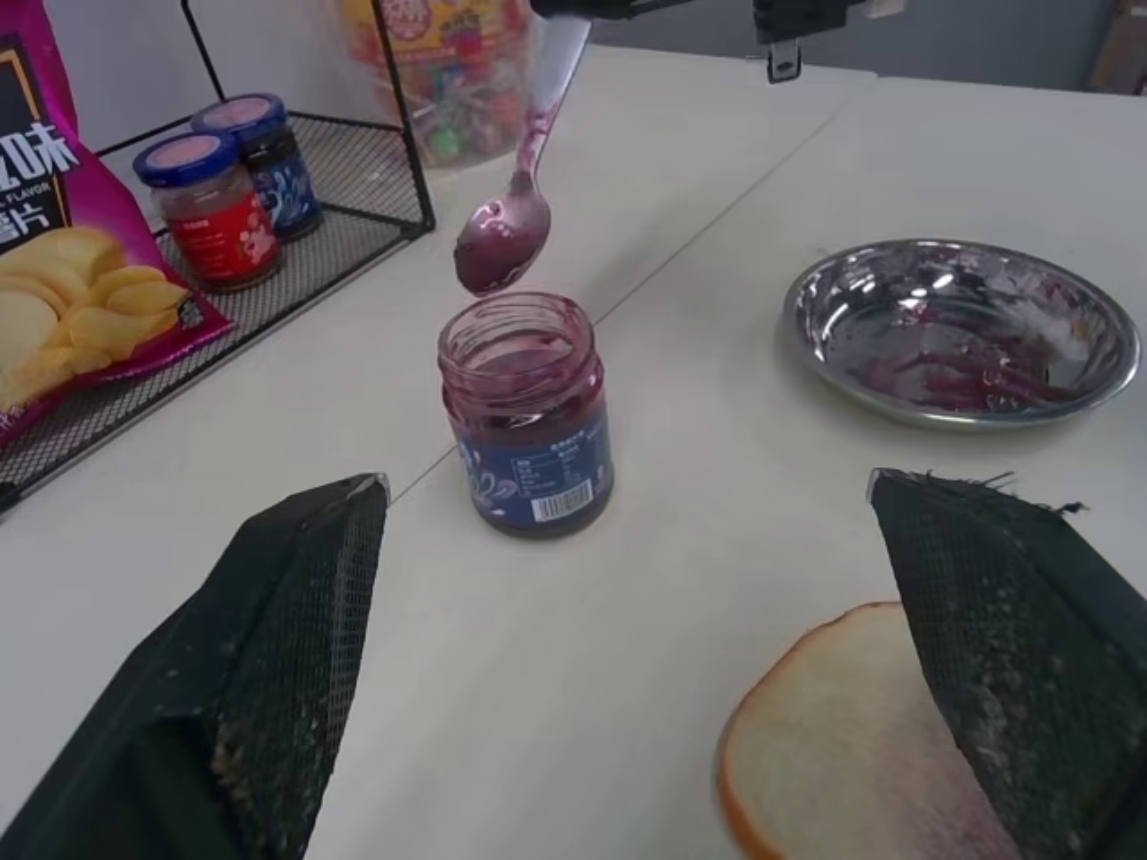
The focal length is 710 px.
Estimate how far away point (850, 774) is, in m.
0.184
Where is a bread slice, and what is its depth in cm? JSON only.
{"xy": [843, 762], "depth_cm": 18.6}
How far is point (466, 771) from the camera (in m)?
0.208
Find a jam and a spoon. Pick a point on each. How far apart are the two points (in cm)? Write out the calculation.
Jam: pixel (524, 375), depth ≈ 22.1 cm
Spoon: pixel (504, 233), depth ≈ 22.2 cm
Gap in the image plane ≈ 4.5 cm
Depth gap = 22.2 − 22.1 = 0.1 cm
Total distance = √(gap in the image plane² + depth gap²) = √(4.5² + 0.1²) = 4.5 cm
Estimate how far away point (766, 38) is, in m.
0.226
